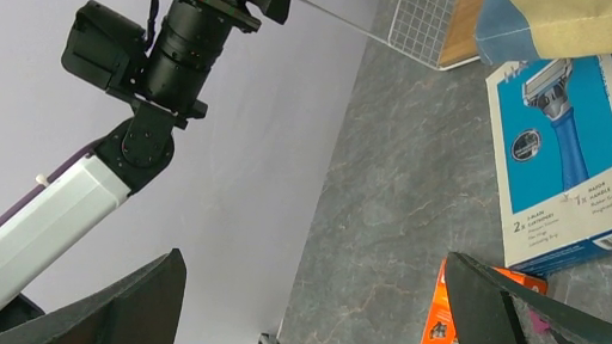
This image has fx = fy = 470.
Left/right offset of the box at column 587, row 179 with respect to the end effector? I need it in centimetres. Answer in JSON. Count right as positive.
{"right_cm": 17.8}

